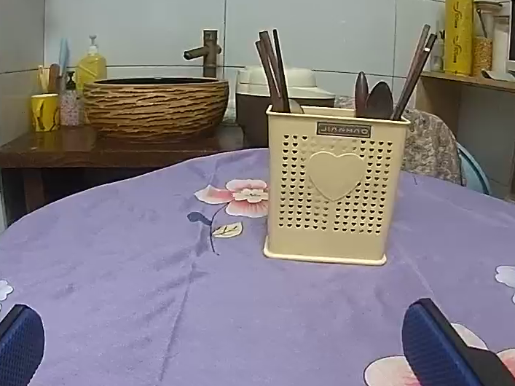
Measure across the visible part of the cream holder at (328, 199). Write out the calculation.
Actual size ≈ 13.2 cm
Edge pixels: (268, 175), (395, 198)
Size in pixels = sqrt((395 - 268)^2 + (198 - 175)^2) = 129 px
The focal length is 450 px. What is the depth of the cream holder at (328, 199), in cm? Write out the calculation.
Distance = focal length * actual size / size in pixels = 450 * 13.2 / 129 = 46.0 cm
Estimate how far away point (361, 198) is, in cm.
43.2
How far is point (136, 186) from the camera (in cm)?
67.9
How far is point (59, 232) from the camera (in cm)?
50.4
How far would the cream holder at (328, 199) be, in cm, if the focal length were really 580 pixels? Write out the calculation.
Distance = focal length * actual size / size in pixels = 580 * 13.2 / 129 = 59.3 cm
